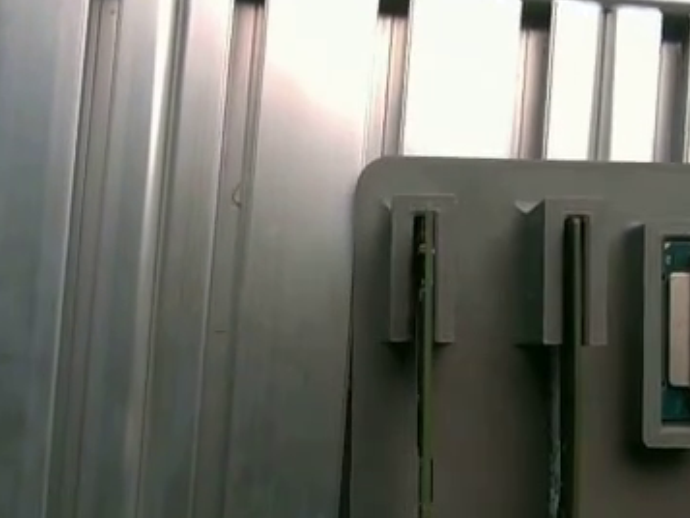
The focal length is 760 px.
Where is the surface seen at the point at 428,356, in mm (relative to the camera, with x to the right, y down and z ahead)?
(19, 22, 171)

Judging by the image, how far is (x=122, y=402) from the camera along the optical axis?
8.12 inches

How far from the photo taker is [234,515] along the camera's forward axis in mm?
201

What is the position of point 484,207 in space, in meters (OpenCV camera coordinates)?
(0.037, -0.013, 0.204)

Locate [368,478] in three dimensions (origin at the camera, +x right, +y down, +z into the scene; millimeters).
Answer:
(6, 58, 198)

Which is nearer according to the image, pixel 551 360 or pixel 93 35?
pixel 551 360

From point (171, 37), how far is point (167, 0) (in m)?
0.010

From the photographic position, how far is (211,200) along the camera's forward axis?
0.212m

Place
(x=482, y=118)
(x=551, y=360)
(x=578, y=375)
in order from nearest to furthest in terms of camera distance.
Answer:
1. (x=578, y=375)
2. (x=551, y=360)
3. (x=482, y=118)

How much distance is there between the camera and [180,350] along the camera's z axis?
8.17 inches

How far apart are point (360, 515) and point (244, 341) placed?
0.183 feet

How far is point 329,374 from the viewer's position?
0.204m

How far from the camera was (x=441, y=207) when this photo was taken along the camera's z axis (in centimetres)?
18.1

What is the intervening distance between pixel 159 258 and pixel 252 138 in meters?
0.041

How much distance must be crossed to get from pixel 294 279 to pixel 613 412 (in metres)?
0.092

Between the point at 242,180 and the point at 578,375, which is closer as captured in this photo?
the point at 578,375

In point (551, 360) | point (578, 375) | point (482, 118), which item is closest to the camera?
point (578, 375)

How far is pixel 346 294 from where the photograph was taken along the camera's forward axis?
207 mm

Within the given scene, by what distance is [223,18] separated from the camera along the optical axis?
218 millimetres

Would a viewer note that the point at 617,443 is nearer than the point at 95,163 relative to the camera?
Yes

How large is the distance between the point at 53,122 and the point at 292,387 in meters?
0.097

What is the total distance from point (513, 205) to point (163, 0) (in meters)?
0.111

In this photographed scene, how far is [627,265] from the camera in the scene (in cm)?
19.8
